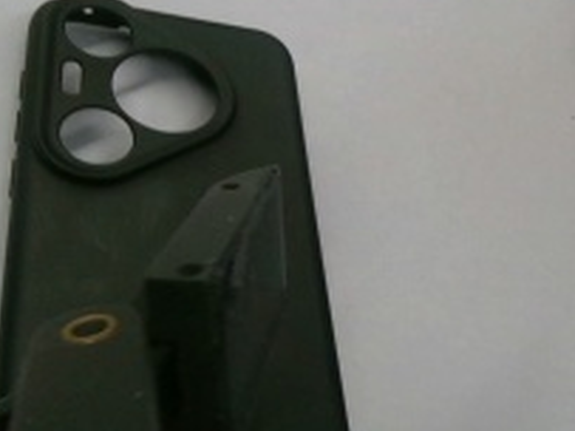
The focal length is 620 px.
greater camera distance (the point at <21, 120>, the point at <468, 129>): the point at <468, 129>
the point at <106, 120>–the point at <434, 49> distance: 5.4 inches
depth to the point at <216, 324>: 3.0 inches
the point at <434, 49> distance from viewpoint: 9.8 inches
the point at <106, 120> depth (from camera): 7.3 inches
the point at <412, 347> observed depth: 7.1 inches
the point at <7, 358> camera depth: 5.6 inches
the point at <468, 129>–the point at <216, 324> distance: 7.2 inches
